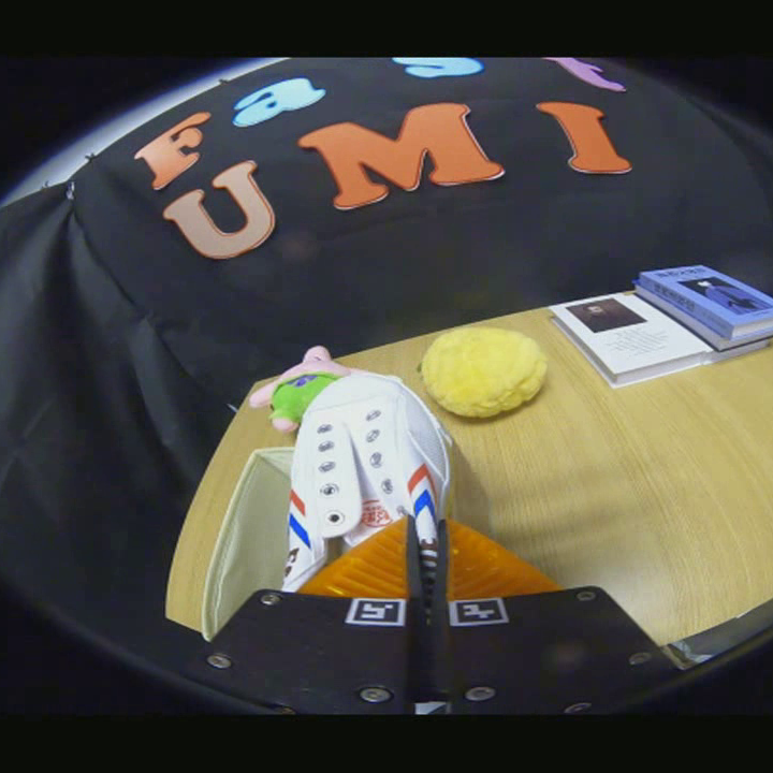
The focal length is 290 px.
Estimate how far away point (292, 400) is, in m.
0.36
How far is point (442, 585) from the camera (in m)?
0.08
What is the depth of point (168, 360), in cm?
51.4
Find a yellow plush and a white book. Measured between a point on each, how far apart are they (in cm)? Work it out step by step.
Yellow plush: pixel (484, 366), depth ≈ 31.7 cm
White book: pixel (631, 339), depth ≈ 34.7 cm
Offset in the image plane ≈ 23.7 cm
Depth offset = 34.7 - 31.7 = 3.0 cm
Distance = √(offset in the image plane² + depth offset²) = √(23.7² + 3.0²) = 23.9 cm
